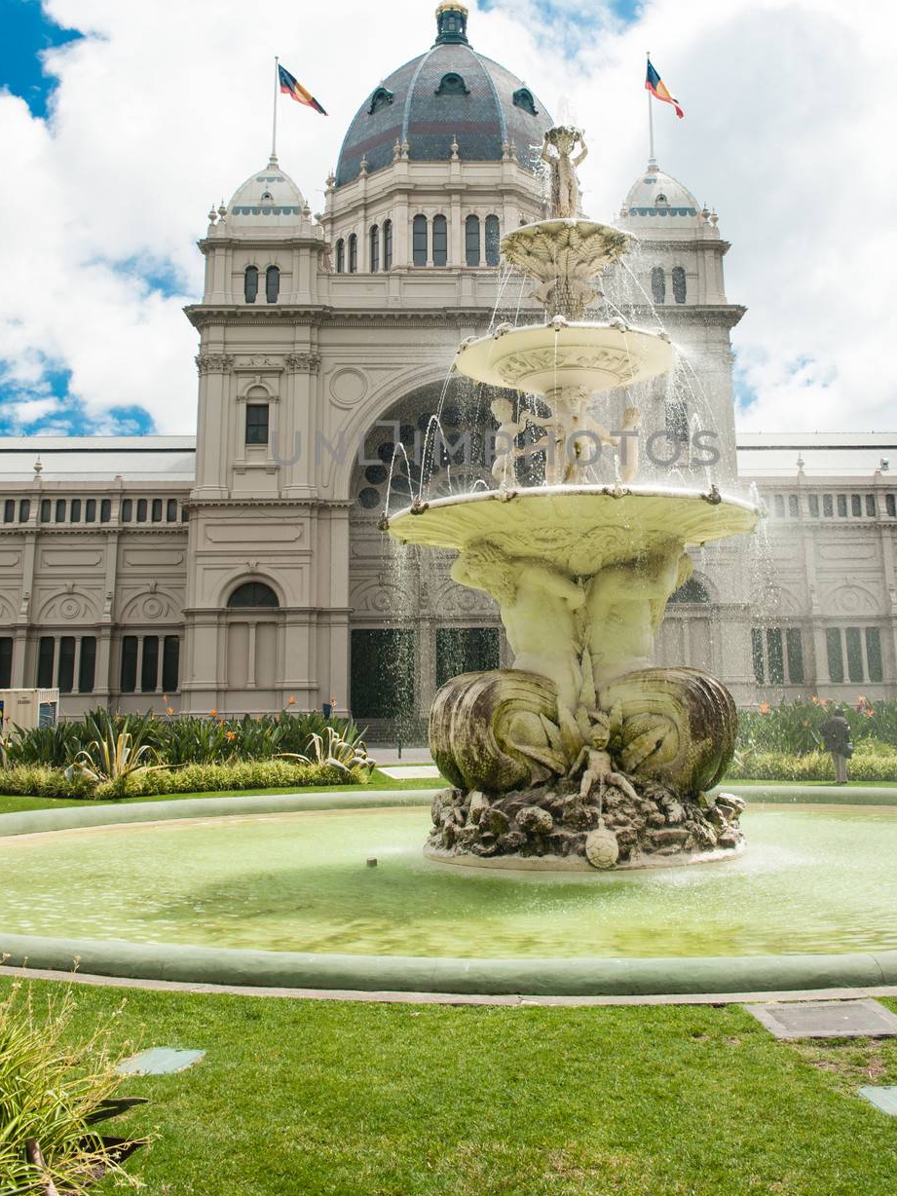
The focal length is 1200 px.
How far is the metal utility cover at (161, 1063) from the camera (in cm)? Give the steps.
Edge pixels: (121, 1062), (202, 1059)
True size ≈ 32.9 cm
Size in the image = √((202 - 121)² + (1062 - 1059)²) = 81 px
Depth = focal length · true size / size in the image = 1200 · 32.9 / 81 = 487.4 cm
